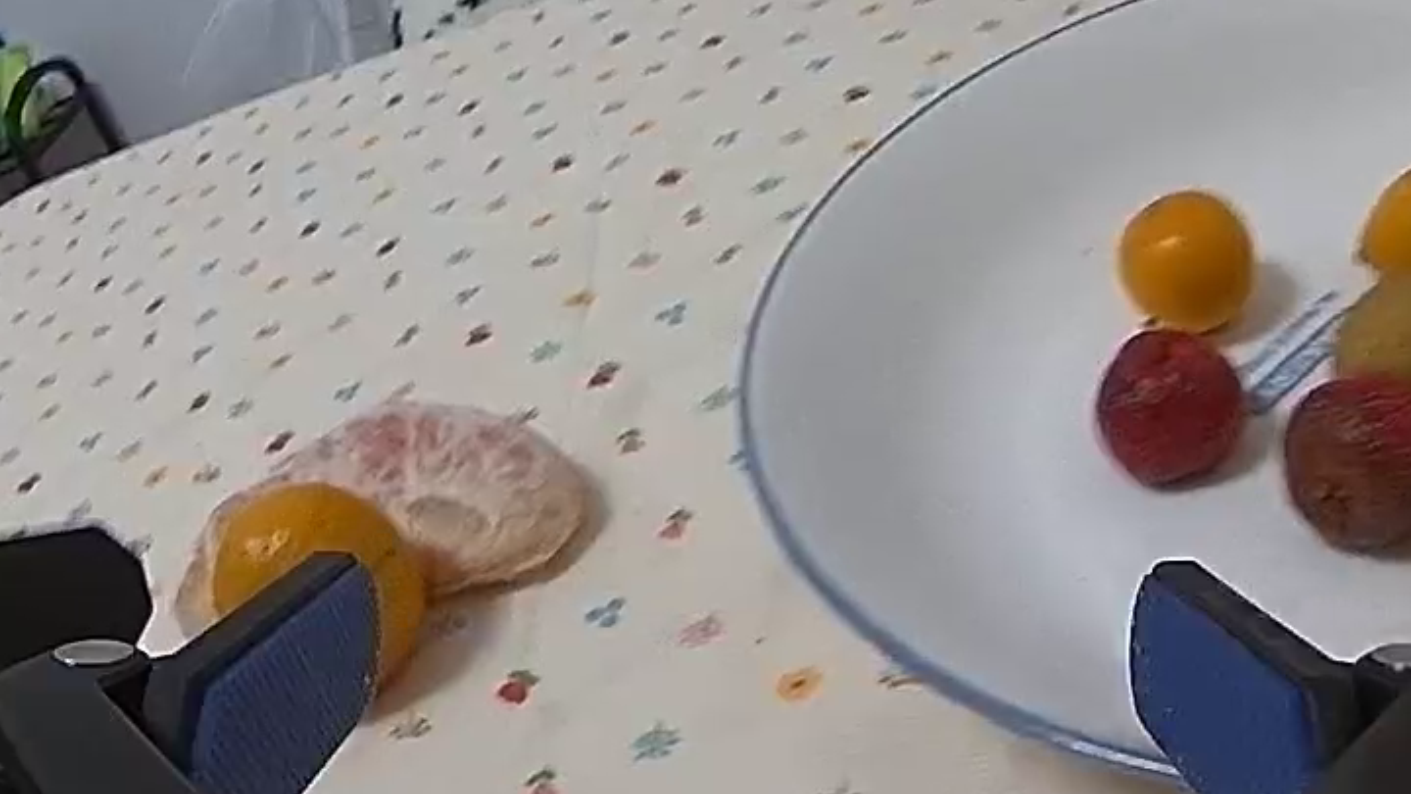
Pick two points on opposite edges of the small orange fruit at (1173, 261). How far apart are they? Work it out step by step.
True span ≈ 2.4 cm
Opposite edges: (1118, 261), (1253, 261)
Span in the image = 1253 - 1118 = 135 px
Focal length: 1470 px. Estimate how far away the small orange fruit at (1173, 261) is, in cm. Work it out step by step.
Depth = focal length · true span / span in the image = 1470 · 2.4 / 135 = 26.1 cm
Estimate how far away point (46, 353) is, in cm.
43.0
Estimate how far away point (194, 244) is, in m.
0.463
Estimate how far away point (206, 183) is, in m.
0.508
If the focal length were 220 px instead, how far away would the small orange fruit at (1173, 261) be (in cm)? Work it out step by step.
Depth = focal length · true span / span in the image = 220 · 2.4 / 135 = 3.9 cm
